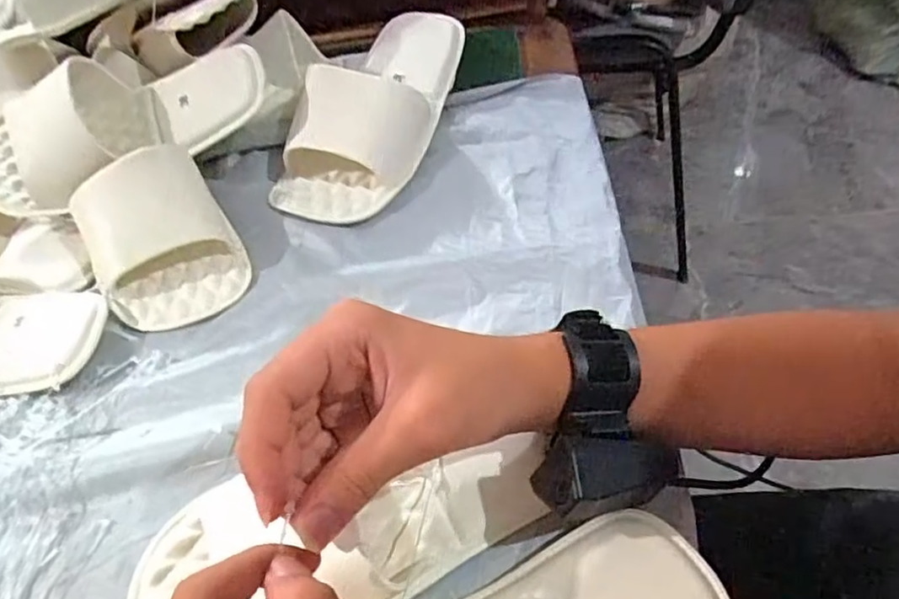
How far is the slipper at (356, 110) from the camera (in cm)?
49.6
